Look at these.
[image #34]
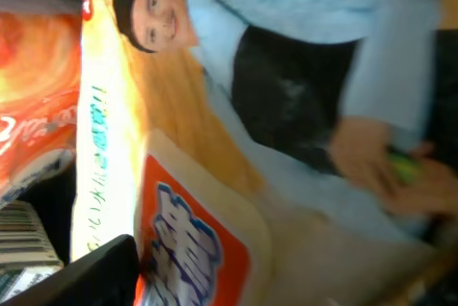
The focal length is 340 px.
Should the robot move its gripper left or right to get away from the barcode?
right
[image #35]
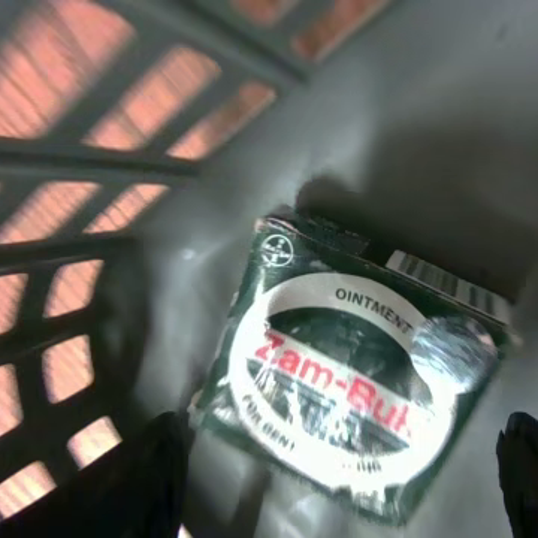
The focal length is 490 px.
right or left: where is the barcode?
right
